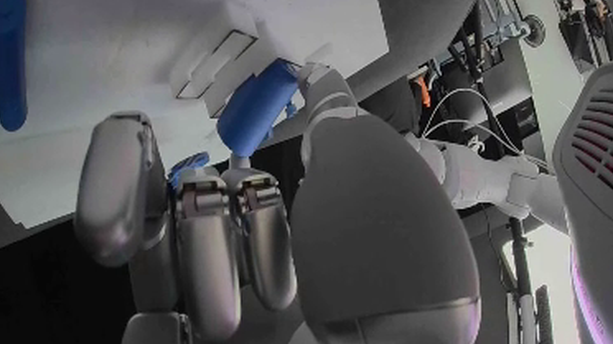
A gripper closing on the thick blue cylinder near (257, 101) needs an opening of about 3 cm.
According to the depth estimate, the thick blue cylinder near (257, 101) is 14 cm from the camera.
